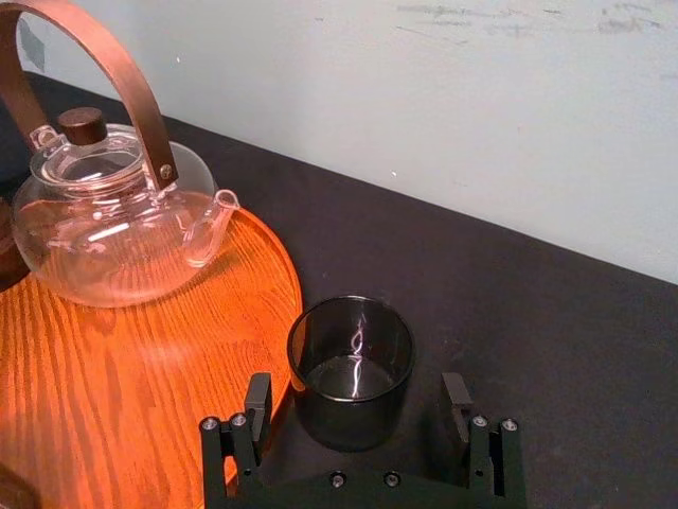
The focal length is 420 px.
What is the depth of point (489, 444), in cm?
14.8
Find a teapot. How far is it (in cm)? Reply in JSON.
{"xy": [121, 214], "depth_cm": 26.6}
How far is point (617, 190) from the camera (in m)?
0.315
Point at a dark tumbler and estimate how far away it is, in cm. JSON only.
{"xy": [350, 345], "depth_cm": 26.7}
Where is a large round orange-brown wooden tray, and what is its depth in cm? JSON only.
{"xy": [109, 389], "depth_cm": 25.5}
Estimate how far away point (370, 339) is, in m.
0.259
